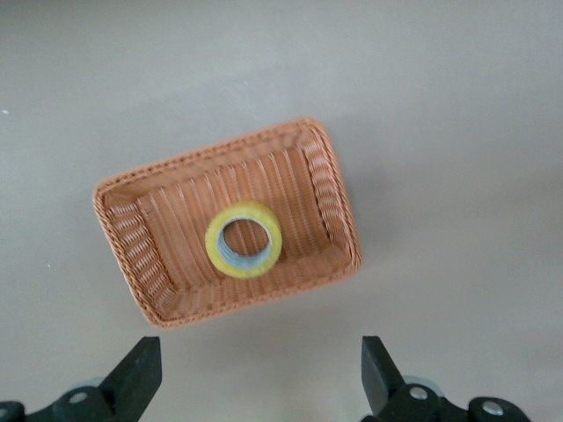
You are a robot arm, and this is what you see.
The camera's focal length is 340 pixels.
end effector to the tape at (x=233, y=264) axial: 349 mm.
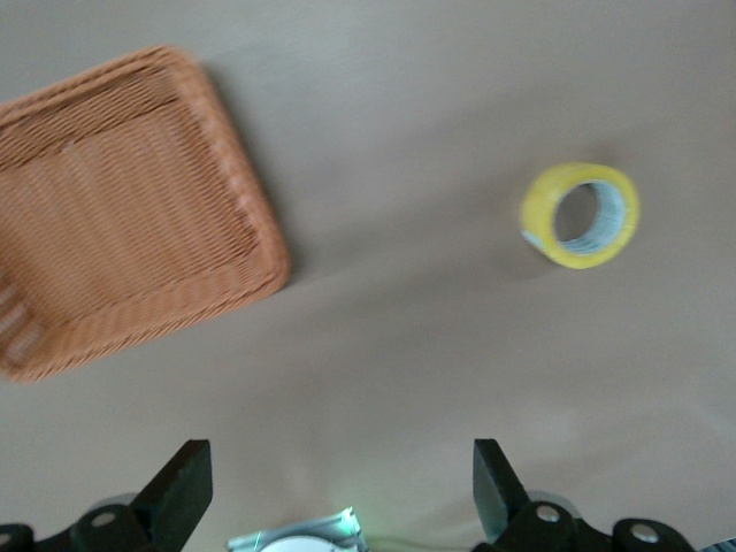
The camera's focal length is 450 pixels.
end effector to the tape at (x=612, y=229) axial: 333 mm.
